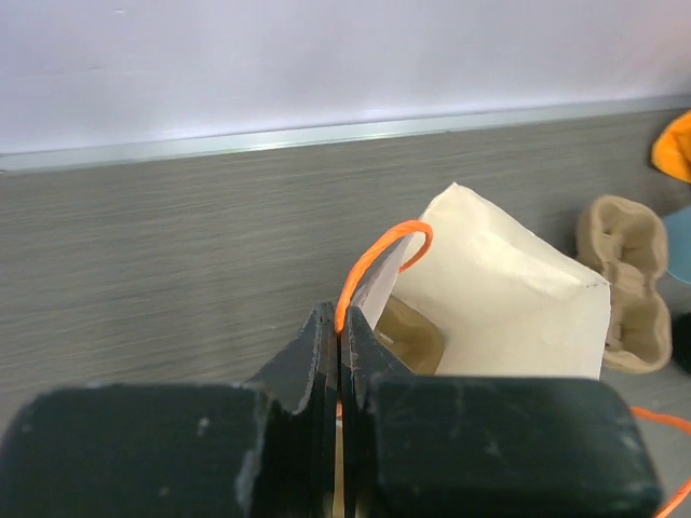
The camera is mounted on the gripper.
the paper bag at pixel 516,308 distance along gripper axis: 7.0 cm
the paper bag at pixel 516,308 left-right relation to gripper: Right
